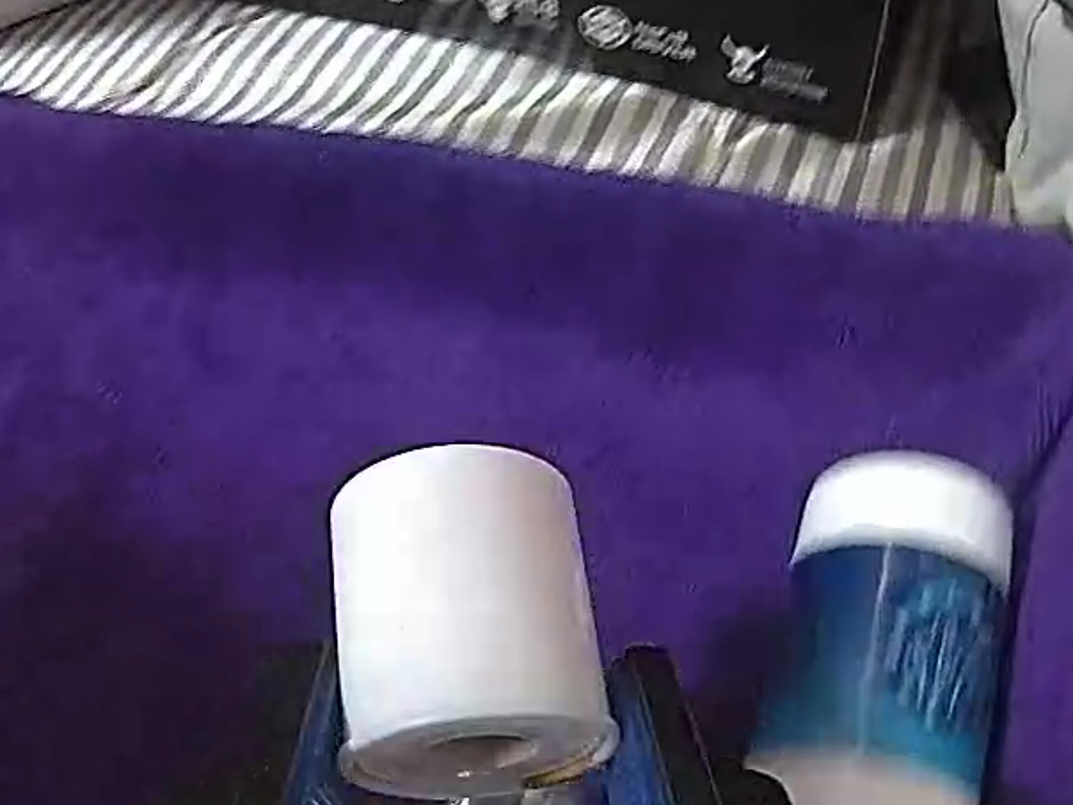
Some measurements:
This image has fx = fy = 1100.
3D dist the white cylindrical cap-like roll at column 469, row 663 to the purple towel at column 153, row 334 - 0.14 m.
the white cylindrical cap-like roll at column 469, row 663 span - 0.04 m.
the purple towel at column 153, row 334 range from camera - 0.22 m.
